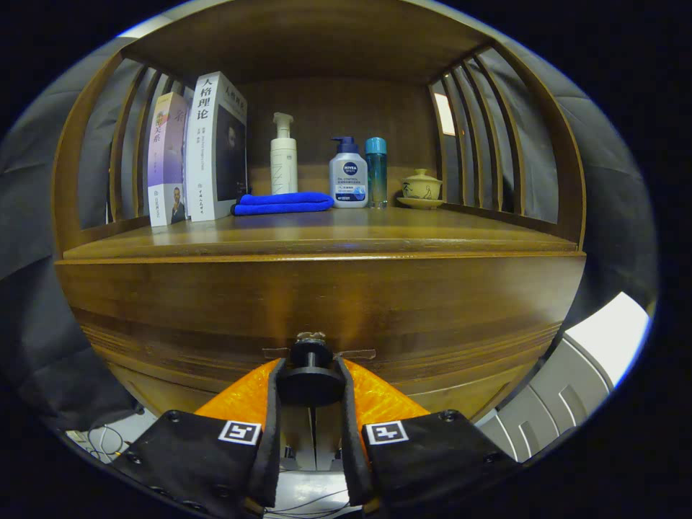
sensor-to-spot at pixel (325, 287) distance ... 13.8 centimeters
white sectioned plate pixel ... no white sectioned plate visible
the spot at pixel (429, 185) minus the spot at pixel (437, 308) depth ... 23.8 centimeters
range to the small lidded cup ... 39.2 centimeters
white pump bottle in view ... yes
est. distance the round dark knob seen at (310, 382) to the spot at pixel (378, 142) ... 38.5 centimeters
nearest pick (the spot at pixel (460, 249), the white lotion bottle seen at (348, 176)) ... the spot at pixel (460, 249)
